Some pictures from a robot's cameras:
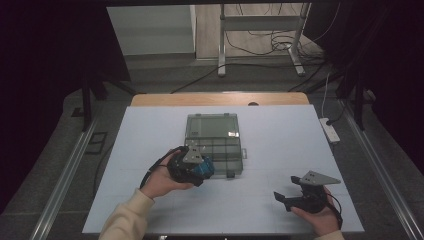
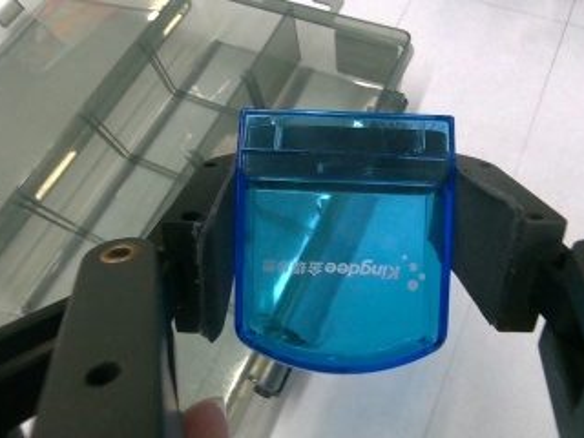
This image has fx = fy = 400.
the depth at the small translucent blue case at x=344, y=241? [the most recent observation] Around 3 inches
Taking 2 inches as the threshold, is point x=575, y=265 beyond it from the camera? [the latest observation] Yes
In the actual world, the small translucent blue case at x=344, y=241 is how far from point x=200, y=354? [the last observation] Around 5 inches
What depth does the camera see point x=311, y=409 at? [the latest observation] Around 7 inches
